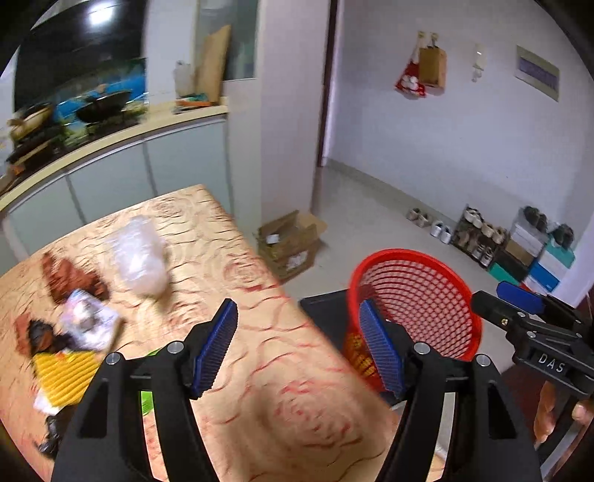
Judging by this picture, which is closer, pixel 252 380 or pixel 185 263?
pixel 252 380

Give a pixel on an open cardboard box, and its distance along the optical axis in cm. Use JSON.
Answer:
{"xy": [293, 241], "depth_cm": 103.4}

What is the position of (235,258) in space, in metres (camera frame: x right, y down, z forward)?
(-0.079, 0.016, 0.290)

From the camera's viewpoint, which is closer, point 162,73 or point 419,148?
point 162,73

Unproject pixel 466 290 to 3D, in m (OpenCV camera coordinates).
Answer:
(0.257, 0.067, 0.274)

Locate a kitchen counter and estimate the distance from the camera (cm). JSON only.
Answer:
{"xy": [123, 137], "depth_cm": 61.5}

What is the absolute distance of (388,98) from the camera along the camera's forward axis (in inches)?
60.21

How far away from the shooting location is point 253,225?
110.6cm

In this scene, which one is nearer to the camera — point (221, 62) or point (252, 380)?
point (252, 380)

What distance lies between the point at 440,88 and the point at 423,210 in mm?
1055

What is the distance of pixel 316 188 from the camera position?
193.9 cm

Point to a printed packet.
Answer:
(89, 324)

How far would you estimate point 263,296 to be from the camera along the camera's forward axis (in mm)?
249

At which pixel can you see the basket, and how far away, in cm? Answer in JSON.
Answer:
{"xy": [416, 293], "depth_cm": 35.5}

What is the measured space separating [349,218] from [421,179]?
0.785 metres

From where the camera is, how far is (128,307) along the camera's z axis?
0.699 feet

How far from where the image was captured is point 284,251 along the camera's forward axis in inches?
39.52

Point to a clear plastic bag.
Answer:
(139,254)

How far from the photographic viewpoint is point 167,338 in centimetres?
19.4

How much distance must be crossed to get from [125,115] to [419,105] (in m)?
1.973

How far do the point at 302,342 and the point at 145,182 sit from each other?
3.070 feet

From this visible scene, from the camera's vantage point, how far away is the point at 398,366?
6.6cm

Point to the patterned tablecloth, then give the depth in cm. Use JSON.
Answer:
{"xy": [260, 378], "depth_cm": 17.8}
